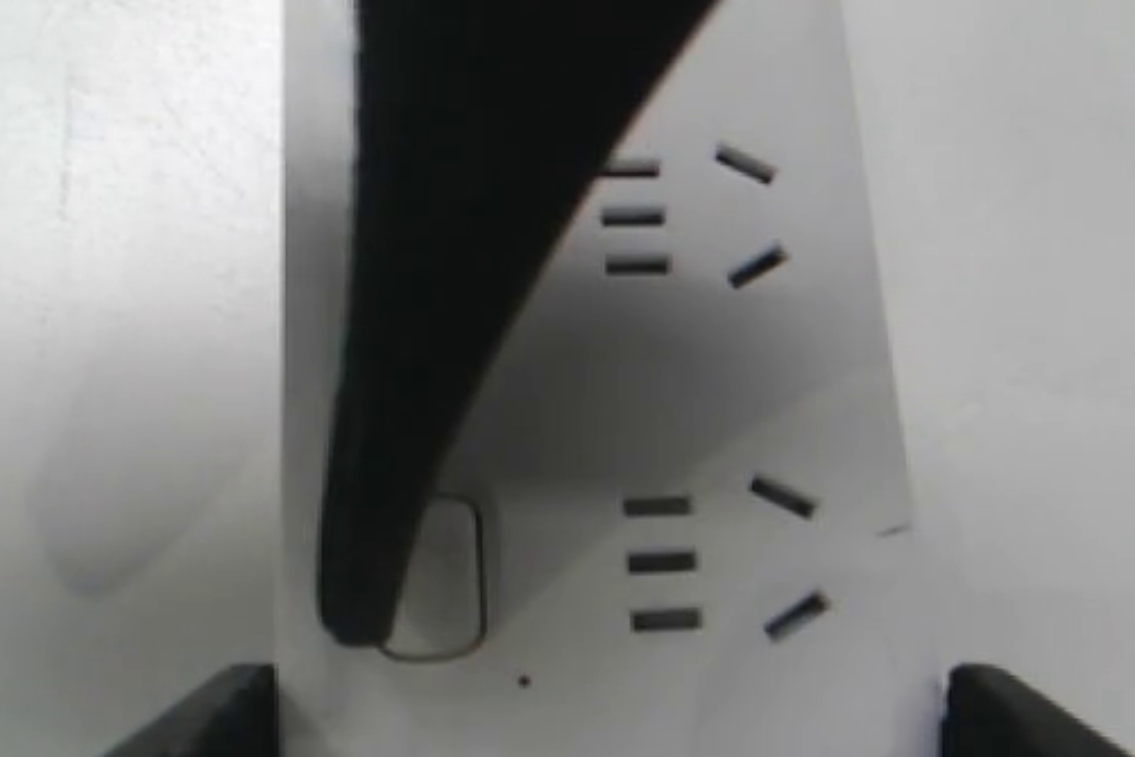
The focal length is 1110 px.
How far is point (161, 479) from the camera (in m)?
0.151
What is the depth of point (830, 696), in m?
0.119
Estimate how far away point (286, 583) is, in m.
0.118
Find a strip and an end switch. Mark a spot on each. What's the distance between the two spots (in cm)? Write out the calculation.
Strip: at (635, 751), depth ≈ 11.5 cm
End switch: at (449, 579), depth ≈ 11.9 cm
Offset across the image ≈ 2.6 cm
Depth offset = 11.9 - 11.5 = 0.4 cm
Total distance = √(offset across the image² + depth offset²) = √(2.6² + 0.4²) = 2.6 cm
